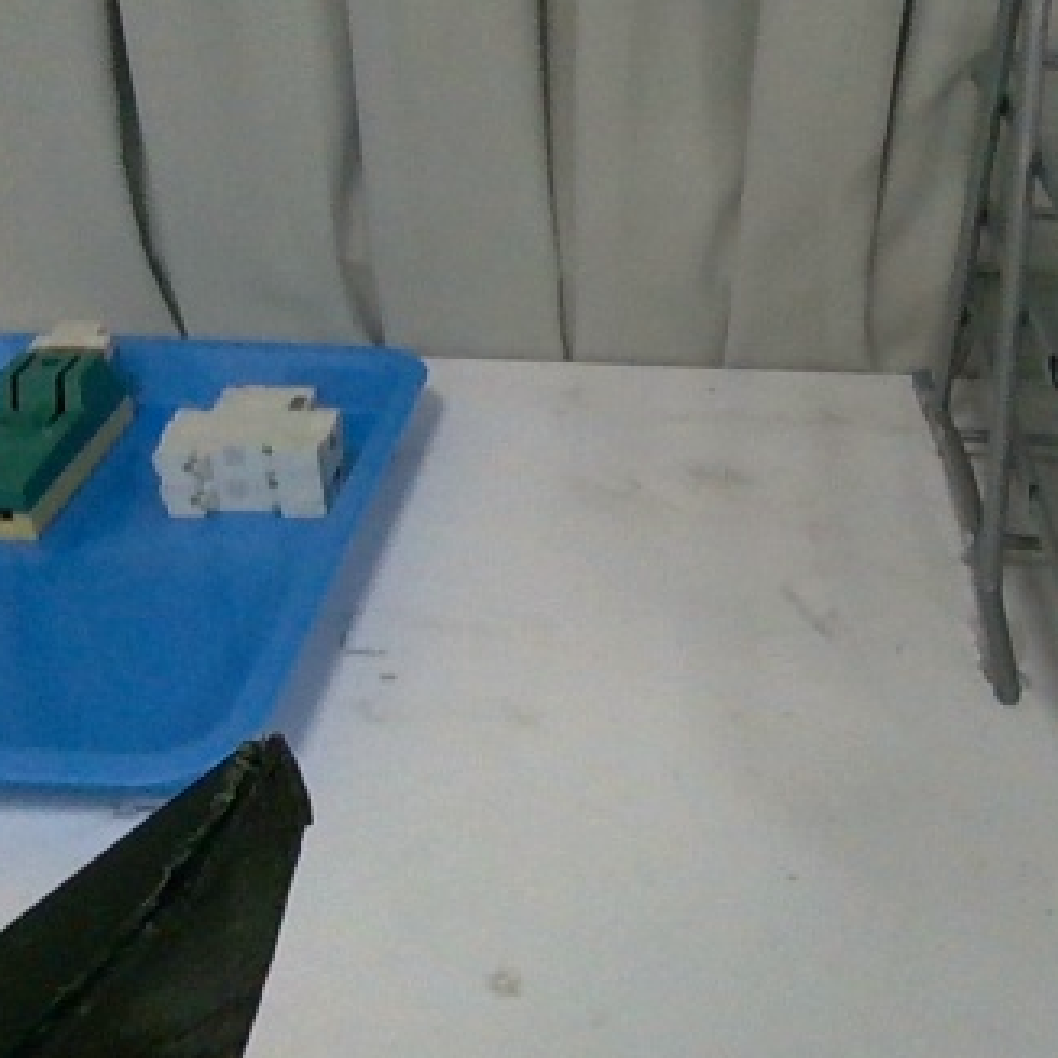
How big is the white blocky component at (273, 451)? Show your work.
Physical size: about 8.3 cm
Endpoints: (156, 451), (341, 451)
Apparent size = 341 - 156 = 185 px
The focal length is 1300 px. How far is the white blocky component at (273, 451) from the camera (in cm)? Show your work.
Distance from the camera = focal length * physical size / apparent size = 1300 * 8.3 / 185 = 58.3 cm
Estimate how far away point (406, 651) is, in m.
0.523
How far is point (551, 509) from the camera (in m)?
0.620
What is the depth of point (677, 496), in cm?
63.5
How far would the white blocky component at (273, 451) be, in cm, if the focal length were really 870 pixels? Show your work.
Distance from the camera = focal length * physical size / apparent size = 870 * 8.3 / 185 = 39.0 cm
